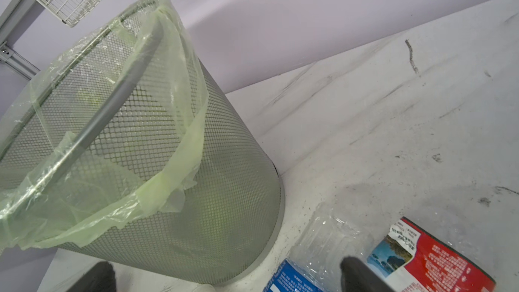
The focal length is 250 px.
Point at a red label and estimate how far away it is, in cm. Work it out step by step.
Location: (456, 282)
Endpoints: (425, 290), (454, 251)
Apparent span = √((454 - 425)² + (290 - 251)²) = 49 px
Real span ≈ 3.8 cm
Depth = focal length × real span / apparent span = 250 × 3.8 / 49 = 19.4 cm
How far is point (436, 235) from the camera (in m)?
0.253
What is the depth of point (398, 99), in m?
0.355
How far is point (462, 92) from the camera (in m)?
0.312
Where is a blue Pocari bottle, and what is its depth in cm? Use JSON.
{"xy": [302, 291], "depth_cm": 24.2}
